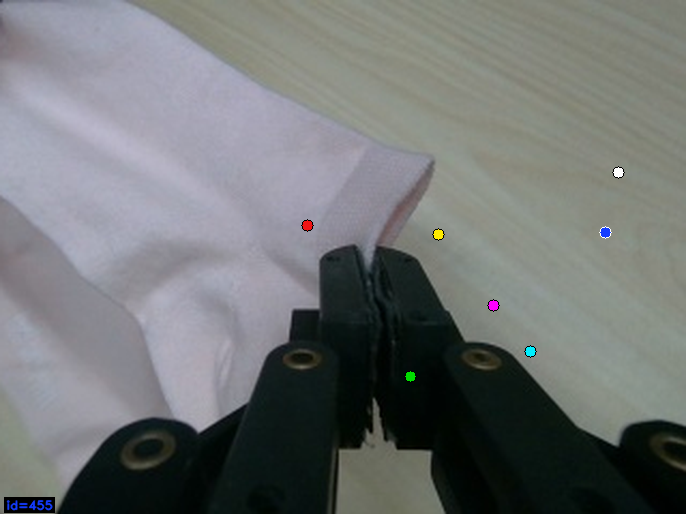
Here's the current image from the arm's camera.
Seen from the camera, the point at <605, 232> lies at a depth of 21 centimetres.
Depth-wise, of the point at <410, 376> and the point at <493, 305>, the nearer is the point at <410, 376>.
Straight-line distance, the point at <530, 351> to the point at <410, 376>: 13 centimetres.
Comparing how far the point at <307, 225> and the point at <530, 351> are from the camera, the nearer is the point at <307, 225>.
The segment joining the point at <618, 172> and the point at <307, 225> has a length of 17 centimetres.
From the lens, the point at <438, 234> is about 21 centimetres away.
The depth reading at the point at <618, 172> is 22 centimetres.
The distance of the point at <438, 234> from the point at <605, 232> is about 7 centimetres.
